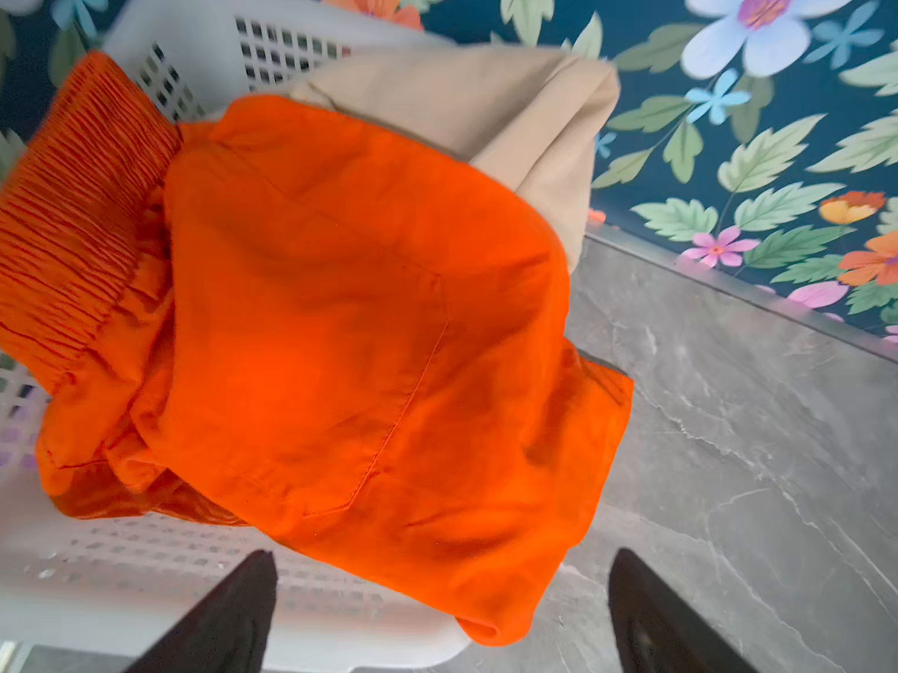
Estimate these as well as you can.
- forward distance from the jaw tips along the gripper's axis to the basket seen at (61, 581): 47mm
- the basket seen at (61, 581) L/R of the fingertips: Left
